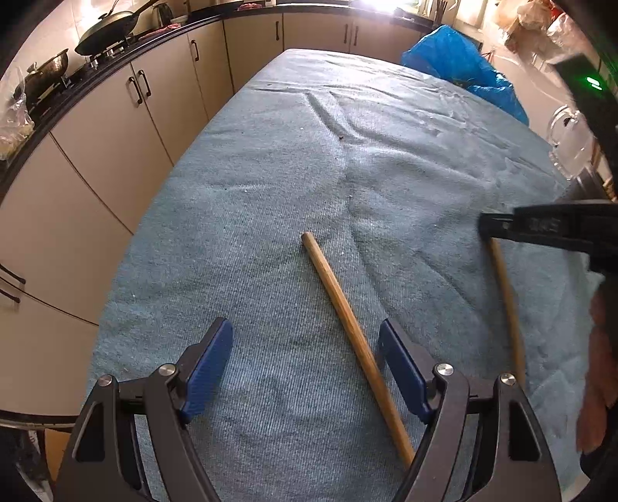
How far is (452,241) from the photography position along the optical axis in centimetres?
15.1

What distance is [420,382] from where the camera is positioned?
0.07 metres

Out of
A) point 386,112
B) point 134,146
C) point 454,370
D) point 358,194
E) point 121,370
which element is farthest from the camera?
point 134,146

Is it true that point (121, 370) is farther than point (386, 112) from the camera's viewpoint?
No

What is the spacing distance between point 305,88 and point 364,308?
0.27m

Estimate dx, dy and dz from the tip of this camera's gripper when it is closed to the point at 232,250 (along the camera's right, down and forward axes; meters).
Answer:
(-0.045, -0.039, 0.009)

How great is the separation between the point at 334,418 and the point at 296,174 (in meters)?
0.16

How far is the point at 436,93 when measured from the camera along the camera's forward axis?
27.9cm

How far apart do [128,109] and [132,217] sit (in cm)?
43.3

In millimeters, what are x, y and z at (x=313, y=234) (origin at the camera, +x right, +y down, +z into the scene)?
(4, -15, 147)

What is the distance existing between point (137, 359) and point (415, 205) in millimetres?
216

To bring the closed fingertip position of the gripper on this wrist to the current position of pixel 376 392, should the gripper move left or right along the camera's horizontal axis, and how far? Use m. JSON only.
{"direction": "right", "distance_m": 0.036}

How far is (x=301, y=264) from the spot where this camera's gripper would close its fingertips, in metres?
0.03

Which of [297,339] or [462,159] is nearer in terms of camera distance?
[297,339]

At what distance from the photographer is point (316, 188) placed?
6.47 inches

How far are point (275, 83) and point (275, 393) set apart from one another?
0.33m

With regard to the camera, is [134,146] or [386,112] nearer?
[386,112]

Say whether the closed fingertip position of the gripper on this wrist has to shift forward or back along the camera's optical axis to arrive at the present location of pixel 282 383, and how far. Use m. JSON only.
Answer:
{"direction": "back", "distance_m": 0.022}

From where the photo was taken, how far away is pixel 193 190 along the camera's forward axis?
16.0cm

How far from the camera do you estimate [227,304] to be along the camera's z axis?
0.12 metres

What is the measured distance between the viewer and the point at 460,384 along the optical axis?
0.200ft

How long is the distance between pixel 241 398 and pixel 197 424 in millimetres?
31

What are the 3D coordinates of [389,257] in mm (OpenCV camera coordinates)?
(52, 0, 142)

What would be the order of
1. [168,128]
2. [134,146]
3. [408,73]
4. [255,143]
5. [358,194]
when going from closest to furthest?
1. [358,194]
2. [255,143]
3. [408,73]
4. [134,146]
5. [168,128]

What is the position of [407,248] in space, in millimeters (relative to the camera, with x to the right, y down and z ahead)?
(66, -7, 146)

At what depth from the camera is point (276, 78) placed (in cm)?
25.5

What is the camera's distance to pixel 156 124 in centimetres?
72.8
